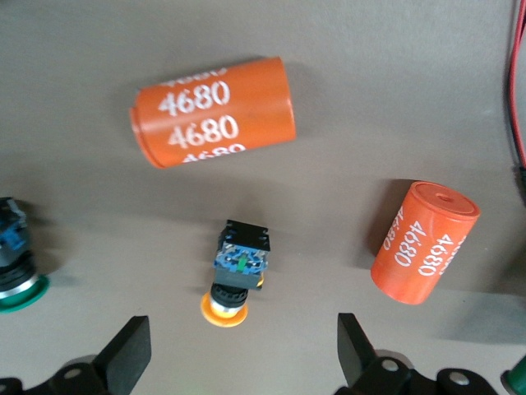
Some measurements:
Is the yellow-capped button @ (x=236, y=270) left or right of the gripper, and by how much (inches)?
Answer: 0.4 left
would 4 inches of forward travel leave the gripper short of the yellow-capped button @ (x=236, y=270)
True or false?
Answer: false
